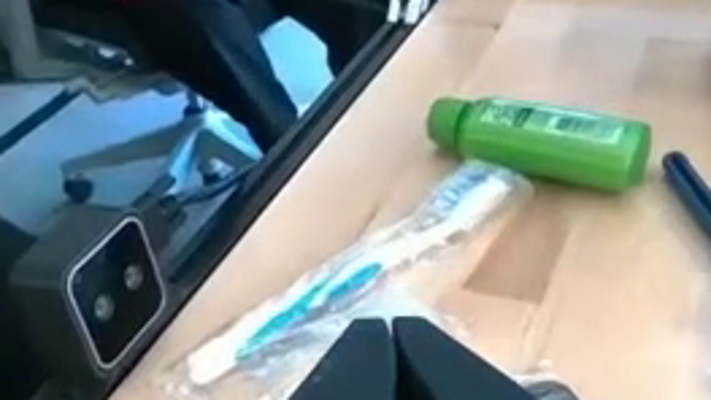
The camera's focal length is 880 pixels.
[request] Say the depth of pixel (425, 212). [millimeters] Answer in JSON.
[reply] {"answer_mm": 375}
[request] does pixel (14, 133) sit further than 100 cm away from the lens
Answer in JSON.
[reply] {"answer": true}
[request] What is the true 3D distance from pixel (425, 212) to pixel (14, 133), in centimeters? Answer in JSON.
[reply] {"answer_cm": 213.2}
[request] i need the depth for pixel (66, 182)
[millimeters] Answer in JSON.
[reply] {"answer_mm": 2031}
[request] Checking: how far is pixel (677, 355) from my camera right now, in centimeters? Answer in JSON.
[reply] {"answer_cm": 30.0}
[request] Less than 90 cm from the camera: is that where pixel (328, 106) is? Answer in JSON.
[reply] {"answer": true}
